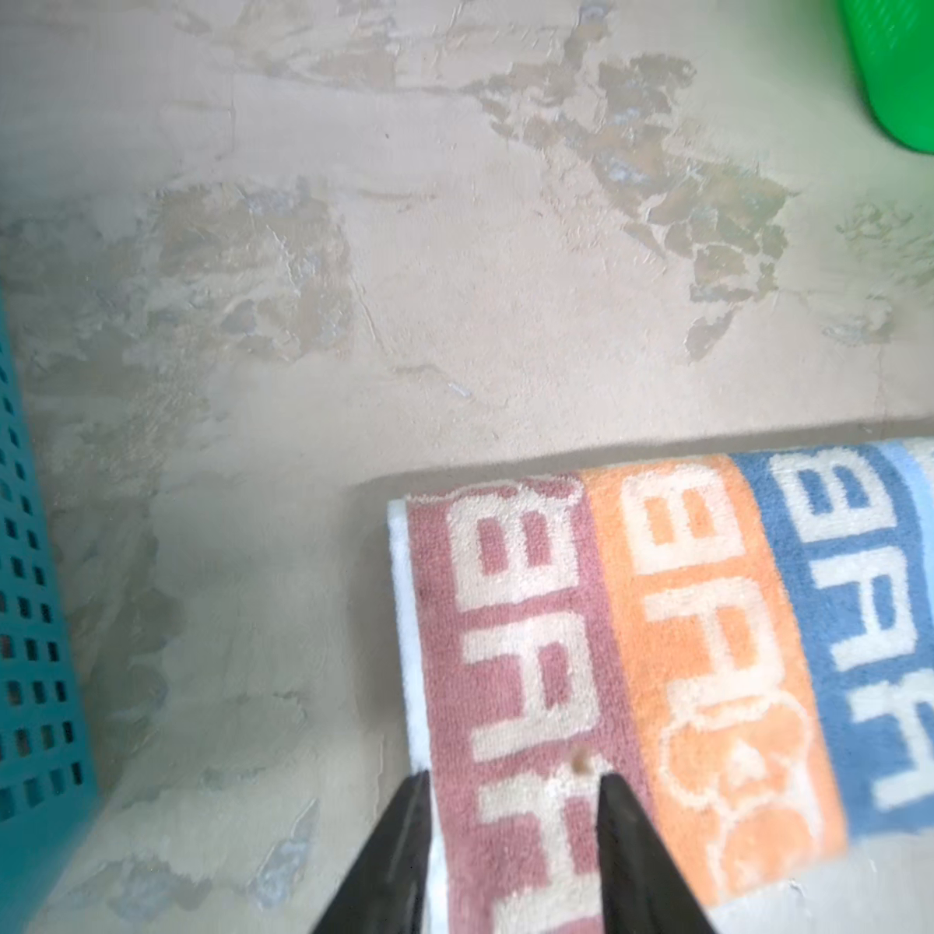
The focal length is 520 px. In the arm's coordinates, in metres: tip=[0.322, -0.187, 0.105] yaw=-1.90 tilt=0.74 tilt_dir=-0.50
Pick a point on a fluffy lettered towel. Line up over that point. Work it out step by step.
Fluffy lettered towel: pixel (776, 630)
Spot straight below the gripper: (476, 689)
Error right in the picture ≈ 0.103 m
Error up in the picture ≈ 0.014 m
Picture right, in the arm's axes = (cos(yaw), sin(yaw)) = (cos(-1.90), sin(-1.90)) = (-0.323, -0.946)
Picture up, in the arm's axes = (-sin(yaw), cos(yaw)) = (0.946, -0.323)
Move = error right × picture right + error up × picture up = 0.103 × (-0.323, -0.946) + 0.014 × (0.946, -0.323) = (-0.020, -0.102) m
Target = tip + move = (0.322, -0.187) + (-0.020, -0.102) = (0.302, -0.289) m
Length of the move = √((-0.020)² + (-0.102)²) = 0.104 m
Lined up before the move (within 0.02 m)? 0.104 ≥ 0.02, so no
